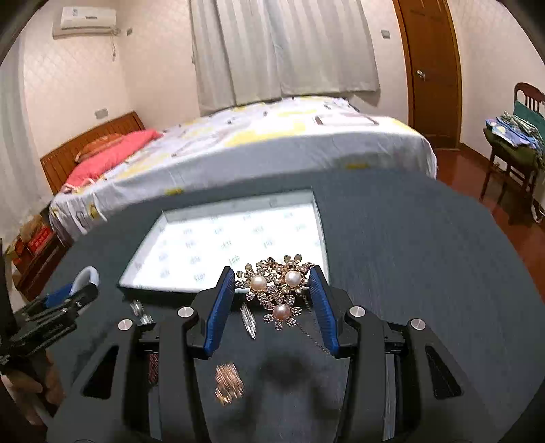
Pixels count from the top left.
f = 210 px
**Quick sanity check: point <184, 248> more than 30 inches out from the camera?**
No

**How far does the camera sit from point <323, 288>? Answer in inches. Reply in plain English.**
In this image, the depth of point <323, 288> is roughly 3.8 inches.

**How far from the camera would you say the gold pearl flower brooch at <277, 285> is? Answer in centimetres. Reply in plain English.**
Measured from the camera, the gold pearl flower brooch at <277, 285> is 12.4 centimetres away.

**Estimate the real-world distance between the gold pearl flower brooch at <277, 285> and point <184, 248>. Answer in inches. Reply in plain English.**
The distance separating the gold pearl flower brooch at <277, 285> and point <184, 248> is roughly 11.2 inches.

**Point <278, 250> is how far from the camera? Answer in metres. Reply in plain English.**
The depth of point <278, 250> is 0.311 metres.

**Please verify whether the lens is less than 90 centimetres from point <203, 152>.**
Yes

